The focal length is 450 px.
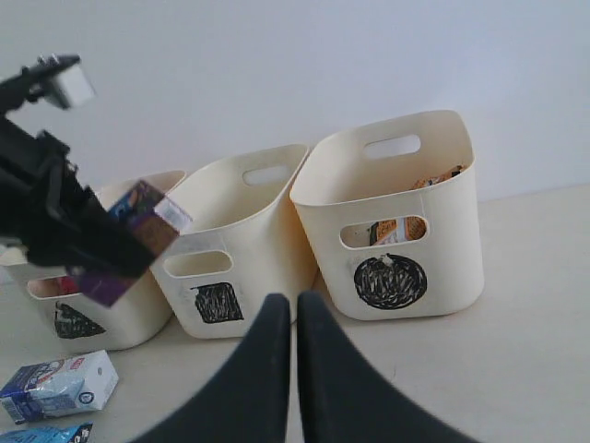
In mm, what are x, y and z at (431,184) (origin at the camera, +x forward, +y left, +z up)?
(533, -162, 21)

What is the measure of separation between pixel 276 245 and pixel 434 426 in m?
0.401

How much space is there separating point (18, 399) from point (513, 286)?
518 mm

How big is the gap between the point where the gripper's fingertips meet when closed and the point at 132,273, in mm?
251

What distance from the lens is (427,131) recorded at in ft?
1.927

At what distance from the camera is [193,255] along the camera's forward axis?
1.609 feet

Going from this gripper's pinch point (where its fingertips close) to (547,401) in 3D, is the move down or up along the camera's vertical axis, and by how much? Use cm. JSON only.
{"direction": "down", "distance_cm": 11.2}

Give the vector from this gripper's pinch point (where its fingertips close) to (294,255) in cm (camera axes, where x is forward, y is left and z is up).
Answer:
(36.9, -0.2, -2.5)

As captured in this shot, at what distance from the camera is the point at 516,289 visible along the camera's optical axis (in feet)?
1.482

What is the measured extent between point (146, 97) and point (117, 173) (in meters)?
0.143

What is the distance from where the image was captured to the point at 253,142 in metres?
0.661

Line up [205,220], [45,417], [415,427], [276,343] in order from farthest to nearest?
[205,220], [45,417], [276,343], [415,427]

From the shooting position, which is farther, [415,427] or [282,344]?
[282,344]

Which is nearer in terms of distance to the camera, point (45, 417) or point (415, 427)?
point (415, 427)

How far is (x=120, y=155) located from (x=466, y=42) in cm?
51.9

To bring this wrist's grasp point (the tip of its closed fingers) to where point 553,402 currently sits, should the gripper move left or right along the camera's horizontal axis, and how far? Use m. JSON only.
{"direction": "right", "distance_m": 0.187}

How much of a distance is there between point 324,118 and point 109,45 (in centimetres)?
31.6

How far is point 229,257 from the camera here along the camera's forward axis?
48.3cm

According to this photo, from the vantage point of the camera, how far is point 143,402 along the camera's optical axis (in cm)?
46.2

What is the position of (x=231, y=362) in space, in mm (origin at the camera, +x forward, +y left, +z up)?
(82, 11, -29)

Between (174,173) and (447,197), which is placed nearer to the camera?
(447,197)

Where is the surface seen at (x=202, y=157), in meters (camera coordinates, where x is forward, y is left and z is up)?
(0.688, 0.137, 0.067)

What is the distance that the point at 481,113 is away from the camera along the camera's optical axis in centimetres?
58.1

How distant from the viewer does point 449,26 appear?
54.4 centimetres

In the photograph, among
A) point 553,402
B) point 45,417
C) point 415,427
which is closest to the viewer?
point 415,427

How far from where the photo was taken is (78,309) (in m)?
0.534

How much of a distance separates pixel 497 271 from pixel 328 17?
0.356m
